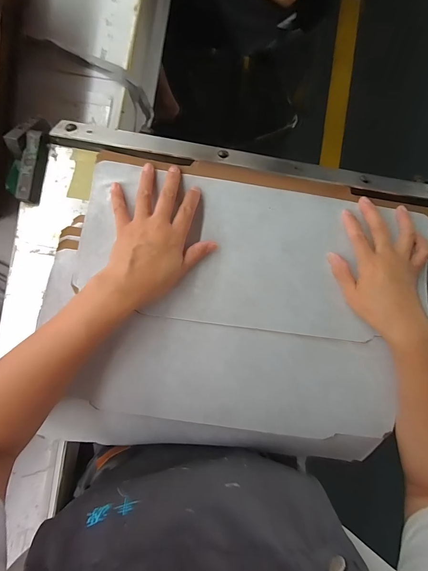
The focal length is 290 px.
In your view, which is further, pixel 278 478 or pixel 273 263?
pixel 273 263

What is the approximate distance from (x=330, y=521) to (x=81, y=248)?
37.0cm

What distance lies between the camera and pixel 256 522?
0.783ft

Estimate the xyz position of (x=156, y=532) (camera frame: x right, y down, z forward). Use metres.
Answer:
(-0.044, 0.191, 0.217)

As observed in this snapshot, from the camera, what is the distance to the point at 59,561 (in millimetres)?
191

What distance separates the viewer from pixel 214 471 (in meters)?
0.286

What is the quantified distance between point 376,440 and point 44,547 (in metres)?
0.355

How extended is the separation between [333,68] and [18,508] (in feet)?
5.526

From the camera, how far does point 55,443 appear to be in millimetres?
446

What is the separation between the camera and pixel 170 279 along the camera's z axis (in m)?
0.323

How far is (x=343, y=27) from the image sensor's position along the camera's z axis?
1199mm

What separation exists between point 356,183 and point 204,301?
246mm

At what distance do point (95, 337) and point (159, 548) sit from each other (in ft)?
0.590

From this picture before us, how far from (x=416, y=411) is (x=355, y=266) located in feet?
0.568

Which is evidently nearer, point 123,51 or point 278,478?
point 278,478

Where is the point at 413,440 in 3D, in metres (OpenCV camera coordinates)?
(0.225, 0.174, 0.310)

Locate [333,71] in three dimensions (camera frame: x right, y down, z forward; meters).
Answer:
(0.503, -0.896, 1.250)

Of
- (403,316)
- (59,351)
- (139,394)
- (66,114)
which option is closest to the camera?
(59,351)

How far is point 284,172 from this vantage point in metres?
0.375

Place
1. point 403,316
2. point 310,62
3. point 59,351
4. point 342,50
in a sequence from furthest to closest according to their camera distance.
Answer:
point 342,50, point 310,62, point 403,316, point 59,351

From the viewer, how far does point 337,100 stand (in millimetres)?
1203

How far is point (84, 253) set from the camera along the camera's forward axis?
0.346 meters

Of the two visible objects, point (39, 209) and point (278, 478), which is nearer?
point (278, 478)
